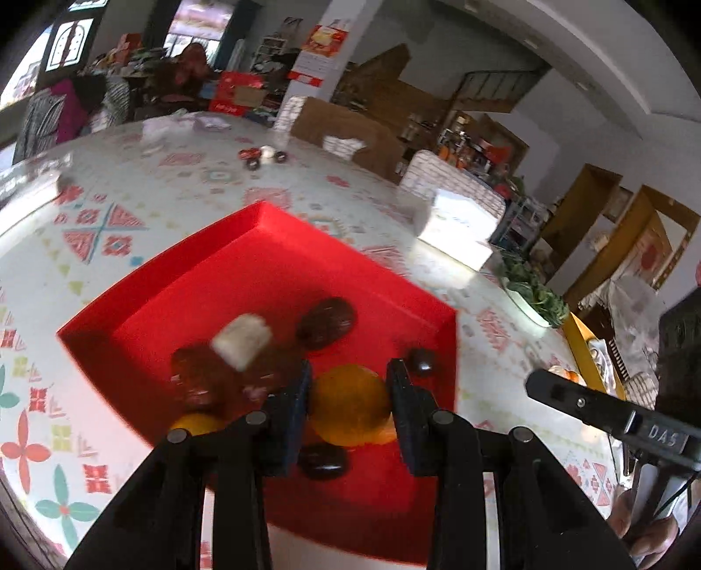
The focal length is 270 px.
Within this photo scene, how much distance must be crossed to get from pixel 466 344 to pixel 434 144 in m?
2.761

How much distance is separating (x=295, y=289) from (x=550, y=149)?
5.184 m

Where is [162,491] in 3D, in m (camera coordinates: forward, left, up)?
(0.042, 0.047, -0.050)

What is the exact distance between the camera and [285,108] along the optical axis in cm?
78.5

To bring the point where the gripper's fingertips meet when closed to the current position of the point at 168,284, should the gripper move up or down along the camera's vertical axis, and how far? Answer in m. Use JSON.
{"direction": "up", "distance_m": 0.043}

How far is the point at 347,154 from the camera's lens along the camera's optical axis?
831 mm

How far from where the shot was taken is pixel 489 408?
0.228 m

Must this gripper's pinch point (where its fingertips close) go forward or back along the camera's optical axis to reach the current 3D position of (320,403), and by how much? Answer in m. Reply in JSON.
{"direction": "back", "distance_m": 0.035}

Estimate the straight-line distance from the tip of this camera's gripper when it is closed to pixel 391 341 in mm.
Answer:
111

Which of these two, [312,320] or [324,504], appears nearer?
[324,504]

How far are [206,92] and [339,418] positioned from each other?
3.782 m

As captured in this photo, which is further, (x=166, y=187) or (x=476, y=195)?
(x=476, y=195)

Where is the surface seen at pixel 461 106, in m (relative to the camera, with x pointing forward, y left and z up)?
(3.439, -1.891, 3.196)

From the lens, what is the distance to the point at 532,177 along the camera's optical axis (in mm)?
3592

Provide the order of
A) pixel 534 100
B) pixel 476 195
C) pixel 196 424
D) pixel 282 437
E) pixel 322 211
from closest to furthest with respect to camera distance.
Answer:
pixel 282 437
pixel 196 424
pixel 322 211
pixel 476 195
pixel 534 100

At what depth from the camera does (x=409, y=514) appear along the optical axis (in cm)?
12.4

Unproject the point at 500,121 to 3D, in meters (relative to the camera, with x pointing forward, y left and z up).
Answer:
(3.319, -2.551, 2.946)

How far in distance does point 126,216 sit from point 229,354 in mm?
212

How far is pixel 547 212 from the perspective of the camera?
3010mm

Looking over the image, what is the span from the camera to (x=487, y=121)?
336.2cm

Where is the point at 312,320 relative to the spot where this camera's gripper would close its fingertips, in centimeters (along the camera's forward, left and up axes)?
(5.6, 2.6, 1.8)

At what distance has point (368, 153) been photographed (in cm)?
82.8

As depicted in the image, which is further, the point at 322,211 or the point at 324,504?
the point at 322,211

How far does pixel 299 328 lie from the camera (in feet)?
0.608

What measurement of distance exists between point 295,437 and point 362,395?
0.101ft

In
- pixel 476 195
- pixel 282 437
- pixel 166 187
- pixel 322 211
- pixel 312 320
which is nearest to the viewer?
pixel 282 437

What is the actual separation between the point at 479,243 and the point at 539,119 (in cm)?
486.6
